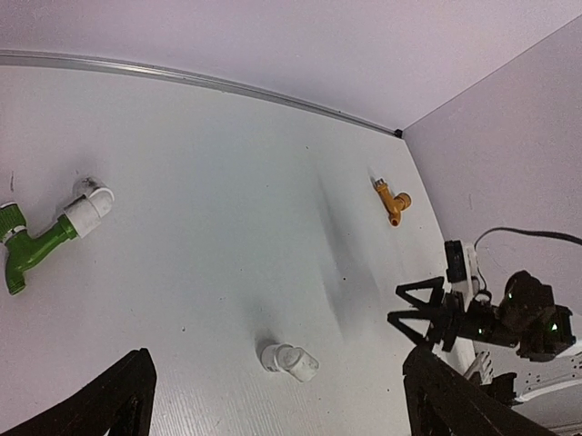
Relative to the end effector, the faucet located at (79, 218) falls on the left.
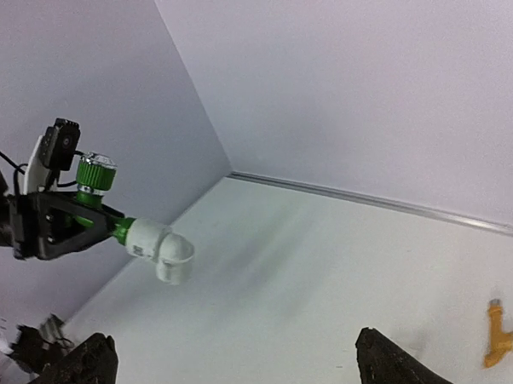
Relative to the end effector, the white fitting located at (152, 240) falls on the left.
